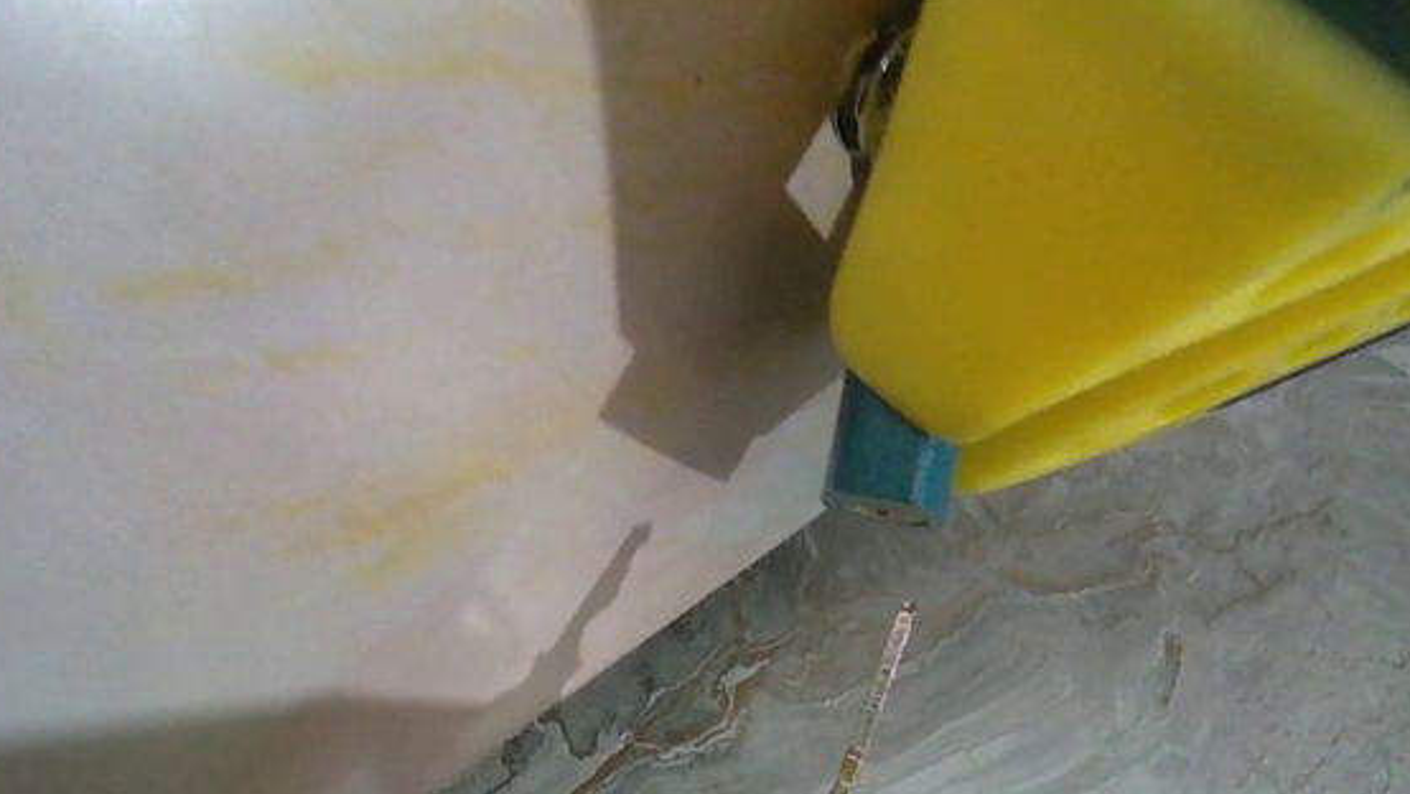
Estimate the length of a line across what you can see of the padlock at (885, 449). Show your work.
Physical size: about 1.0 cm
Opposite edges: (832, 439), (954, 463)
Size in the image = sqrt((954 - 832)^2 + (463 - 439)^2) = 124 px
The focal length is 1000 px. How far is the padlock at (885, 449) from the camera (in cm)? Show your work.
Depth = focal length * physical size / size in the image = 1000 * 1.0 / 124 = 8.1 cm
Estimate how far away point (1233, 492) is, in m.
0.302
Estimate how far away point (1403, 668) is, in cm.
28.5
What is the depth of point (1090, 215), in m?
0.064
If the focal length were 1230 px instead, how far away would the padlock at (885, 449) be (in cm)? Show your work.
Depth = focal length * physical size / size in the image = 1230 * 1.0 / 124 = 9.9 cm
